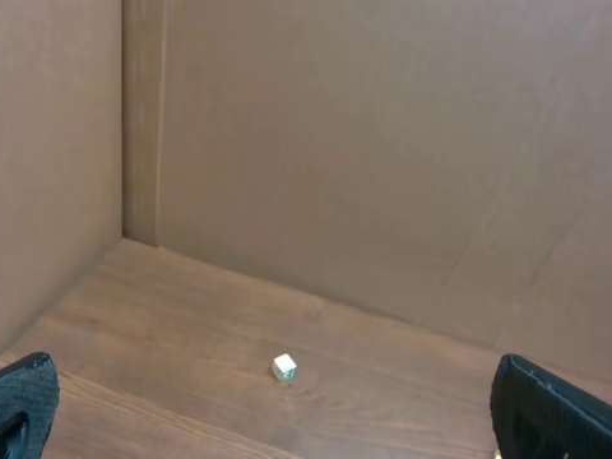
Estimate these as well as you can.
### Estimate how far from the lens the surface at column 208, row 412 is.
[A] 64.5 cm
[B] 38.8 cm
A

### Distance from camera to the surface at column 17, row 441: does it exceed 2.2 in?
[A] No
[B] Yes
B

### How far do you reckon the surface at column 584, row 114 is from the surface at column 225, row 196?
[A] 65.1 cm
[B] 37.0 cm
A

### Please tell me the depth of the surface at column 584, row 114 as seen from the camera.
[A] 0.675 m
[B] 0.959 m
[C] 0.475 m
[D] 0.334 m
A

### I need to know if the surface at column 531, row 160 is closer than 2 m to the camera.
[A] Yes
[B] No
A

